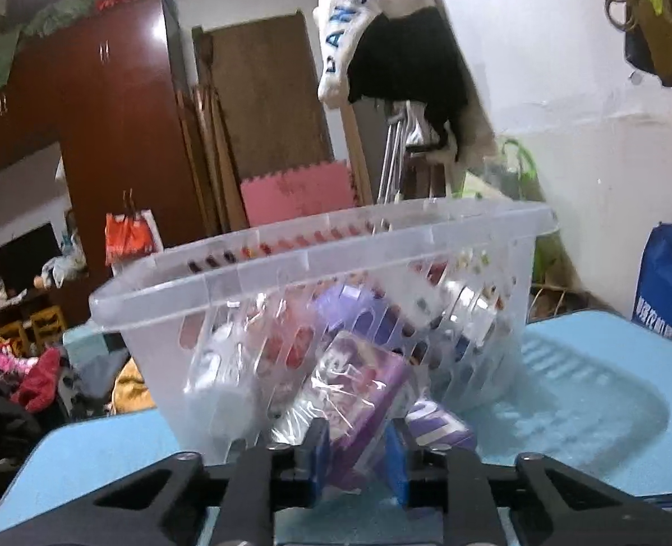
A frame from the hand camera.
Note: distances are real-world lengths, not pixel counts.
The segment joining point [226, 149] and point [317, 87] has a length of 0.8 metres.
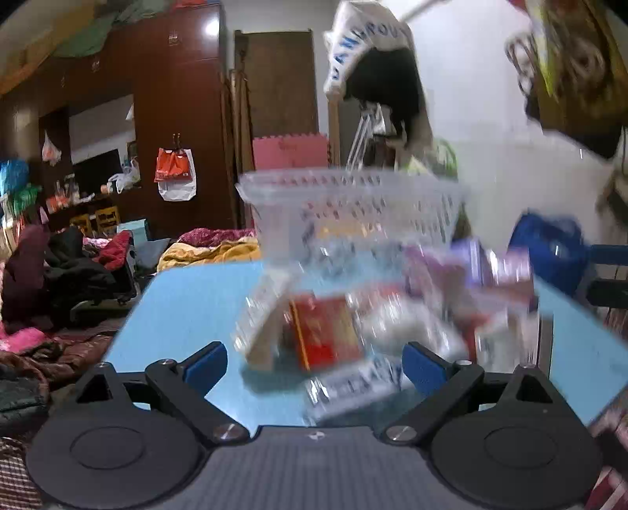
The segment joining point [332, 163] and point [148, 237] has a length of 1.9 metres.
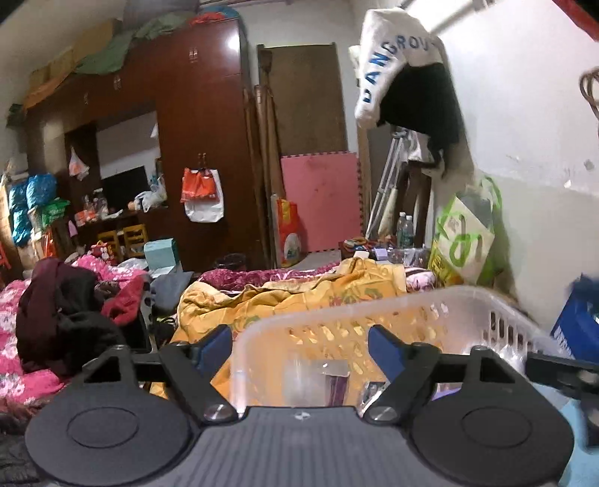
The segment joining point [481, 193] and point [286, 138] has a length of 2.0 metres.
